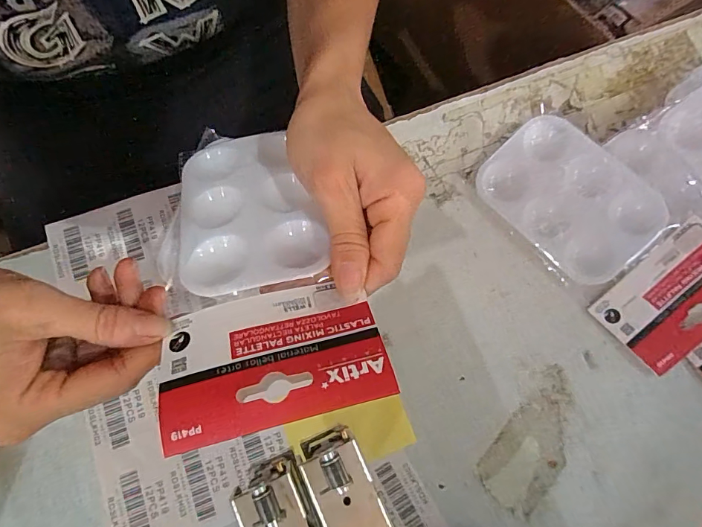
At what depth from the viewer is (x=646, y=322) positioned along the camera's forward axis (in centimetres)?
30.9

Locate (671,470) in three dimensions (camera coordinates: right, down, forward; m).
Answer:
(0.211, 0.137, 0.292)

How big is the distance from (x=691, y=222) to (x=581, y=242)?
7.4 cm

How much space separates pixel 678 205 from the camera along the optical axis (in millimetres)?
316

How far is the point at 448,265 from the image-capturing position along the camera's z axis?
318 mm

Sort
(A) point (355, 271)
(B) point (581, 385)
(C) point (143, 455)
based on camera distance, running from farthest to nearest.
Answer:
1. (B) point (581, 385)
2. (C) point (143, 455)
3. (A) point (355, 271)

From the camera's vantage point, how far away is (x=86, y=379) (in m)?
0.174

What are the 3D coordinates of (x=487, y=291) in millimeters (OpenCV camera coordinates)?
(100, 21, 317)

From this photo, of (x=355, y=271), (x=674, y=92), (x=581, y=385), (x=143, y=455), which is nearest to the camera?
(x=355, y=271)

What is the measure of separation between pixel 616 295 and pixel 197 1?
0.351 metres

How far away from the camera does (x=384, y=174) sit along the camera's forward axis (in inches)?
7.57

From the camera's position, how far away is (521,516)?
27.5cm

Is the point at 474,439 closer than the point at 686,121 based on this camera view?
Yes

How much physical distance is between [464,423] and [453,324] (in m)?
0.067

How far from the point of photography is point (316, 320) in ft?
0.636

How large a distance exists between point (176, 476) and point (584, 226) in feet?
1.097

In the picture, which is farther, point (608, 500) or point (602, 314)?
point (602, 314)

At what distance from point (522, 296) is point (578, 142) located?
12.4 centimetres

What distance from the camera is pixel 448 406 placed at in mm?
290

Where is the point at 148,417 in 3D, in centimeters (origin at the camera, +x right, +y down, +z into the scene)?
(-13.6, 10.3, 26.8)

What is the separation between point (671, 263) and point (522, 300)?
0.106 m

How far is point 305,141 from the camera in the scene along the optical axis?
20.2cm

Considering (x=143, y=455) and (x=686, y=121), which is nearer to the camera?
(x=143, y=455)
